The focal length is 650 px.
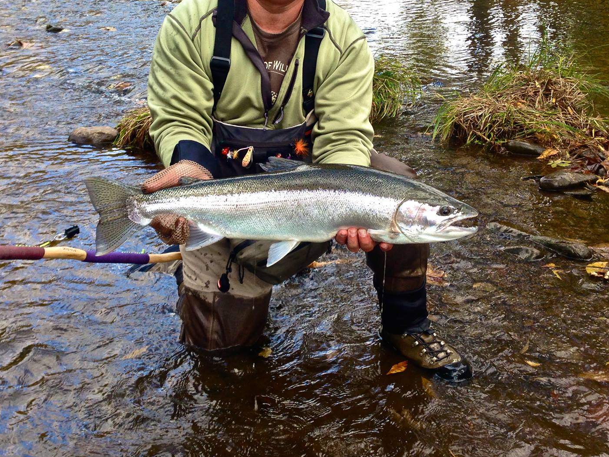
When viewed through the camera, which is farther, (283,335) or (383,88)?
(383,88)

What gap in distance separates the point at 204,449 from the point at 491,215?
3098 mm

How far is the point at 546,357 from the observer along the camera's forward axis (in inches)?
147

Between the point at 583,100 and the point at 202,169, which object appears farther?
the point at 583,100

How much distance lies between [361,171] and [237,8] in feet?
4.07

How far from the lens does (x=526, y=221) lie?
518cm

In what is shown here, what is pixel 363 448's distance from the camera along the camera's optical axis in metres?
3.22

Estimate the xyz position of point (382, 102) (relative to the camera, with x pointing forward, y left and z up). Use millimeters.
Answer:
(7264, -871, 1416)

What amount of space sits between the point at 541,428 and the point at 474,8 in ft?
35.8

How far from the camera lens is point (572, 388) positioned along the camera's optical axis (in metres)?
3.51

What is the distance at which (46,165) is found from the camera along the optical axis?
618cm

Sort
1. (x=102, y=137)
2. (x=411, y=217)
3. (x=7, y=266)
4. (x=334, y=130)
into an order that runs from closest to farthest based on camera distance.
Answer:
(x=411, y=217), (x=334, y=130), (x=7, y=266), (x=102, y=137)

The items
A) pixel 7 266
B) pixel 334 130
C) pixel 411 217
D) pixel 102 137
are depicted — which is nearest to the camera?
pixel 411 217

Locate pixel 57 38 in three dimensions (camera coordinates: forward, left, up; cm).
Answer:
(1071, 419, 321)

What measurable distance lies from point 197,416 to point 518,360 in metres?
1.79

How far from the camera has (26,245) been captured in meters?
4.87

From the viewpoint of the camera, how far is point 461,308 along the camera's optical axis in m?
4.22

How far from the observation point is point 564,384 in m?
3.54

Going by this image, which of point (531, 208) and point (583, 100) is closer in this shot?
point (531, 208)

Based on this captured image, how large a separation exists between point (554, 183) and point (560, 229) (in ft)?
2.28

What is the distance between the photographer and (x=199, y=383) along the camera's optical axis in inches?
144

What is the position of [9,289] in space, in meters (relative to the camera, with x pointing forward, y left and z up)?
(4.35, 1.99, -0.41)

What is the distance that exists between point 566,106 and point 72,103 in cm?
571
